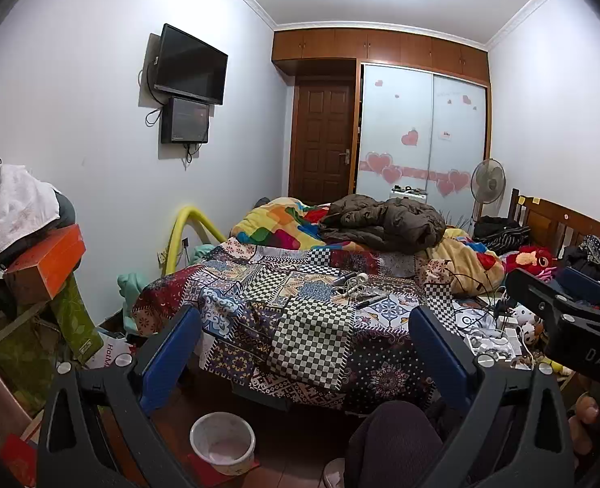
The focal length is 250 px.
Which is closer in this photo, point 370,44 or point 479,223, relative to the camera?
point 479,223

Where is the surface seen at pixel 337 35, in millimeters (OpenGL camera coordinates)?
(403, 2309, -2015)

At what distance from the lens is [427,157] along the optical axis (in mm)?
2265

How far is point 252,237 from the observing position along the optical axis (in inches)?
46.78

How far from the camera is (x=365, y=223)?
1.028 metres

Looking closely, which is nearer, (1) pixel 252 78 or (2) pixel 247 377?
(2) pixel 247 377

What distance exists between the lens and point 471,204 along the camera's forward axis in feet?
7.452

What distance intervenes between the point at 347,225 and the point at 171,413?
3.636 ft

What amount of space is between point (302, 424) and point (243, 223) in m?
0.977

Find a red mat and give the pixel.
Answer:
(207, 468)

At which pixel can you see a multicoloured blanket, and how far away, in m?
[280,223], 1.228 m

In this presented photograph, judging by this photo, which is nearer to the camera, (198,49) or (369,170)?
(198,49)

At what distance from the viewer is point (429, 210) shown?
1.147 meters

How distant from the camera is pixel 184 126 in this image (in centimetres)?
129.1

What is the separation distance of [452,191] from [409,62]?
150.1cm

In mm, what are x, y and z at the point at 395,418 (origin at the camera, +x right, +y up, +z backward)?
(163, -302, -329)

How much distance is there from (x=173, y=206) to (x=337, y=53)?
2.287 m

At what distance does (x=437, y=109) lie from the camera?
6.768ft

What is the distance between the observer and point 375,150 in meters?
2.390
